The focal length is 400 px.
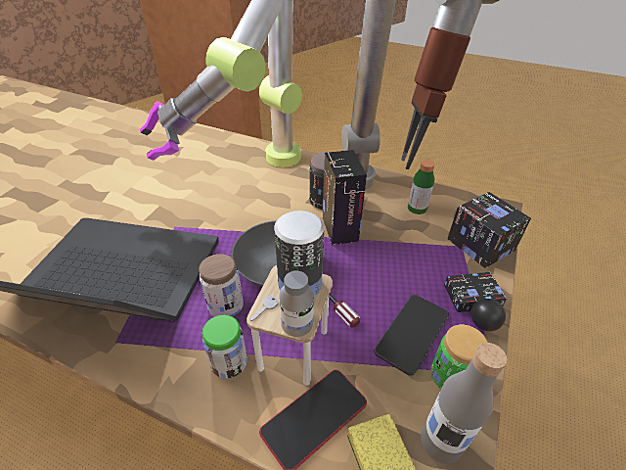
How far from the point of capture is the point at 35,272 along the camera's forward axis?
0.793 meters

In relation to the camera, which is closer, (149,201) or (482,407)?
(482,407)

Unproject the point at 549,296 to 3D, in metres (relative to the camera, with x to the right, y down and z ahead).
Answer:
(1.152, 0.298, 1.969)

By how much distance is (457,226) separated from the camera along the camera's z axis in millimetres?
854

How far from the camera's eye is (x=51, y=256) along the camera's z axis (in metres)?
0.827

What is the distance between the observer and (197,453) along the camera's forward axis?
1429mm

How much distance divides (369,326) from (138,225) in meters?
0.551

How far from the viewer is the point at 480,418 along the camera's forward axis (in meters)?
0.465

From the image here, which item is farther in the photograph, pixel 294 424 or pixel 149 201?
pixel 149 201

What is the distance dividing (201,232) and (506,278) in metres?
0.651

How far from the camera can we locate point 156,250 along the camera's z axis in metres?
0.843

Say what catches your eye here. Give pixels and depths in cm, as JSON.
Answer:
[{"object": "box", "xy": [487, 228], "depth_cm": 78.6}, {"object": "screwdriver", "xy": [345, 312], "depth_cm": 71.7}, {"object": "bottle", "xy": [296, 305], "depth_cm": 50.3}, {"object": "phone", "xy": [411, 334], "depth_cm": 70.3}]

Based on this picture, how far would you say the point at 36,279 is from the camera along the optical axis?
0.780 meters

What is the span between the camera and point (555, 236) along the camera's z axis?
7.504 ft

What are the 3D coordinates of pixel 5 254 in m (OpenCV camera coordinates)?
(-0.645, 0.040, 0.847)

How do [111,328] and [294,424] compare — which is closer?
[294,424]

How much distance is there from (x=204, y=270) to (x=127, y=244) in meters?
0.284

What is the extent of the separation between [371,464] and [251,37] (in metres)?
0.707
